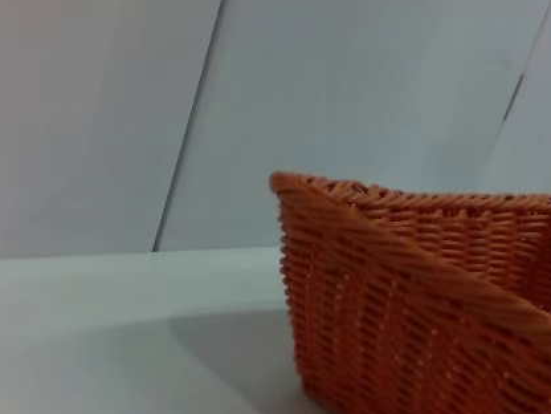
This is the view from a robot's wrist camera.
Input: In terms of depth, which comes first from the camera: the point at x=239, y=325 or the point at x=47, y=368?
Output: the point at x=47, y=368
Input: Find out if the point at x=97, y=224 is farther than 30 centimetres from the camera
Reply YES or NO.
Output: YES
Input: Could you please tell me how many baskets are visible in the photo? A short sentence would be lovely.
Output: There is one basket visible.
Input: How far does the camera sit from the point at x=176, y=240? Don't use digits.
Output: sixty centimetres
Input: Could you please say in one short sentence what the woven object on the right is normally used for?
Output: It is normally used for holding, storing or carrying things.
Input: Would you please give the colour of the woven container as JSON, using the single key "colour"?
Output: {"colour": "orange"}
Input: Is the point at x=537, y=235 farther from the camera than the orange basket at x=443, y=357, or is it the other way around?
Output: the point at x=537, y=235
